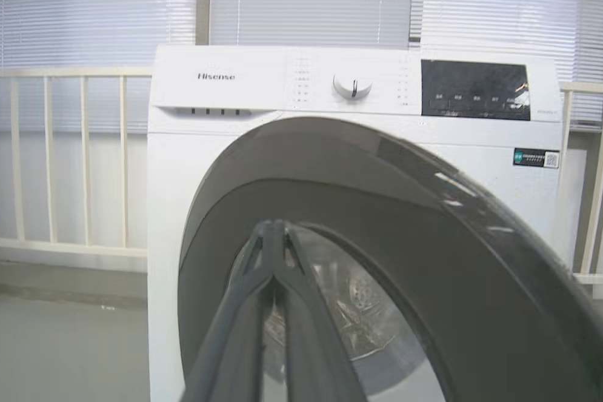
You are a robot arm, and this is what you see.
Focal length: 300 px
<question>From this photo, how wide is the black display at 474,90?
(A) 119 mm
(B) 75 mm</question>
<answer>(B)</answer>
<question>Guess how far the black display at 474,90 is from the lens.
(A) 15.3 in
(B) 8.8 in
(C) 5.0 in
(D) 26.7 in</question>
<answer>(A)</answer>
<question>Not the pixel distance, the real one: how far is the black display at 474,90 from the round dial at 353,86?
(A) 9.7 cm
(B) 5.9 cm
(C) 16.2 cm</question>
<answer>(C)</answer>
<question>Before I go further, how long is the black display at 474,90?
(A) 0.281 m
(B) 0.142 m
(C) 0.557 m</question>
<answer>(B)</answer>
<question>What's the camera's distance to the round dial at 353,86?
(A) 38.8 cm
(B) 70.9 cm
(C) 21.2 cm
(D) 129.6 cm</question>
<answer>(A)</answer>
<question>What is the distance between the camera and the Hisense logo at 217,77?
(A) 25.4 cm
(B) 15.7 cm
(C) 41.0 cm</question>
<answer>(C)</answer>
